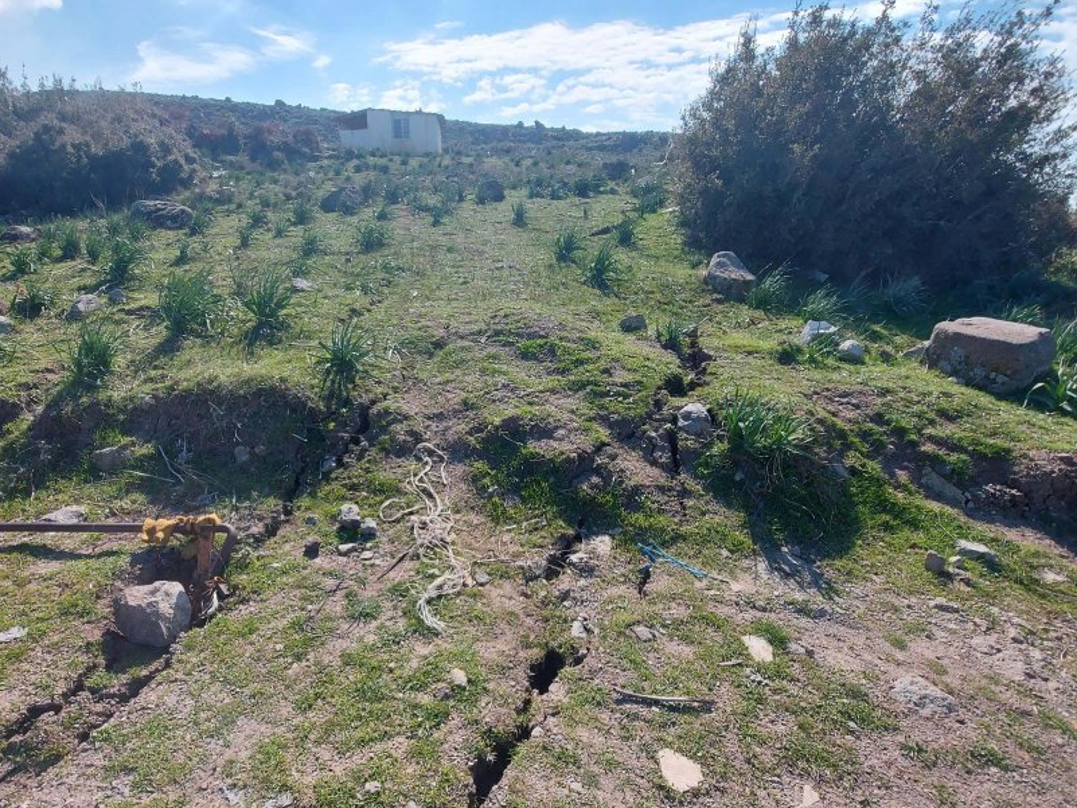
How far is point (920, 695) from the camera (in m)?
3.508
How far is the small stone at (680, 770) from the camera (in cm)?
307.0
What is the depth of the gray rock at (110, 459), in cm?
541.4
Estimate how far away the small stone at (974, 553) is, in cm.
450.8
